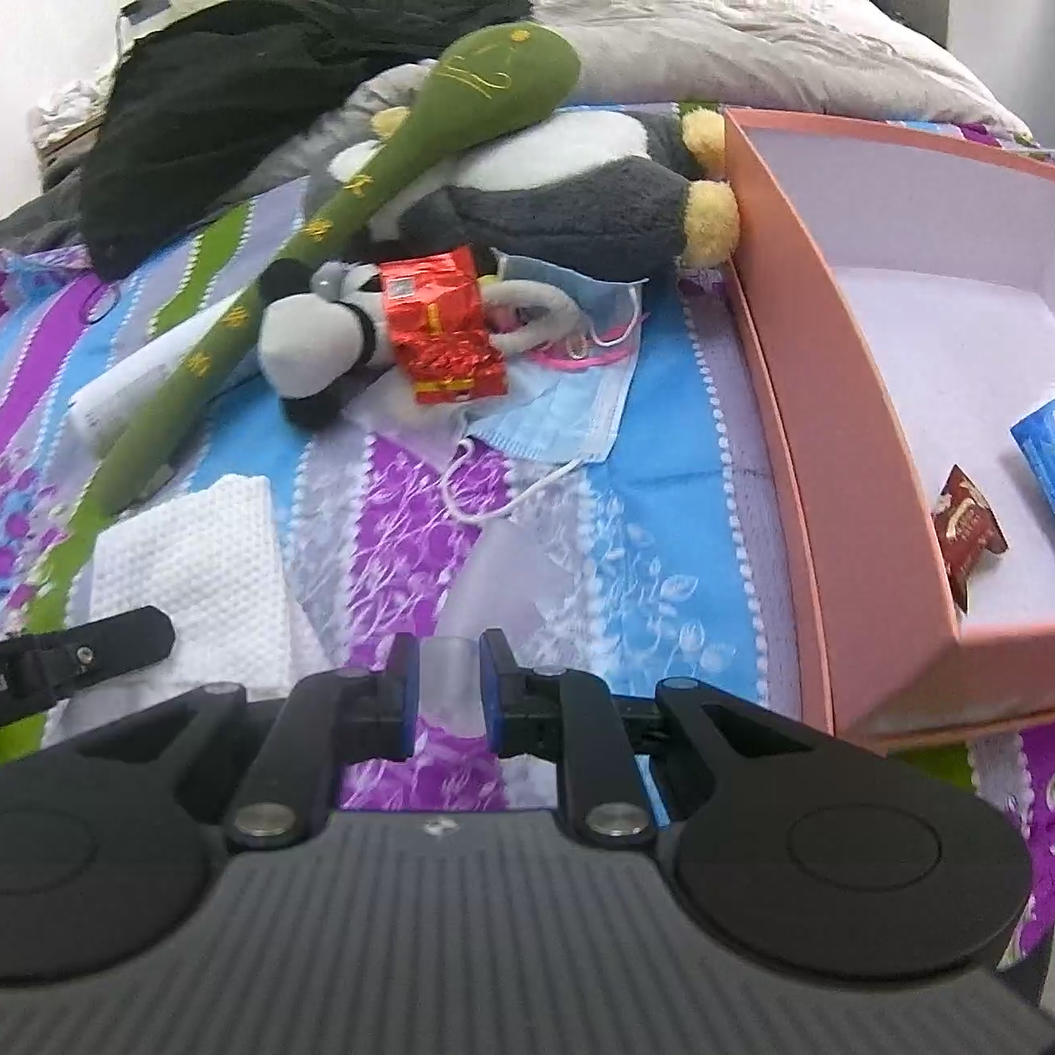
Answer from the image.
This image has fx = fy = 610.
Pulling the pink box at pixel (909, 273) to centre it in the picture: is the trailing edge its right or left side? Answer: right
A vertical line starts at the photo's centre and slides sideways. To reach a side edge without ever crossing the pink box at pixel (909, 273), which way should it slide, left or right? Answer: left
